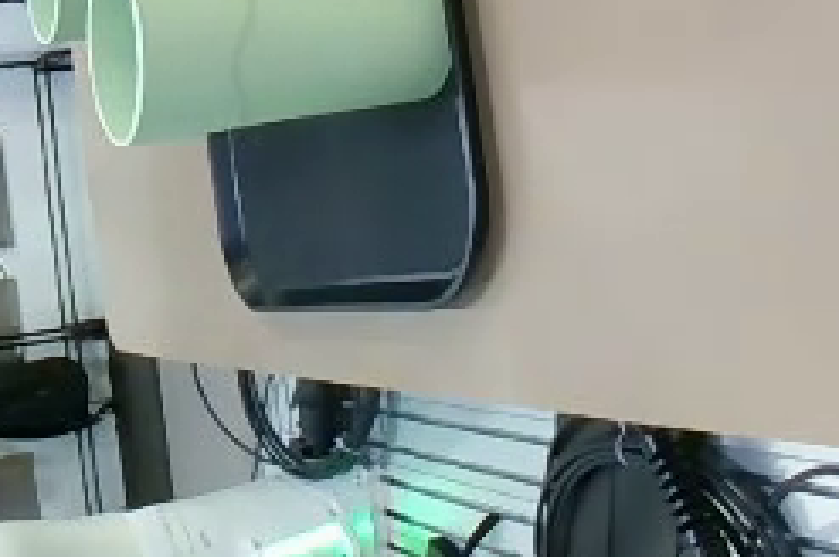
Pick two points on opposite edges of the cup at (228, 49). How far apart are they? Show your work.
Actual span ~ 17.1 cm
Opposite edges: (90, 49), (450, 49)
Span in pixels = 450 - 90 = 360 px
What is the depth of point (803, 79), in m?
0.38
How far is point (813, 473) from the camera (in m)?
0.57
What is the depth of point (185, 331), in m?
1.02
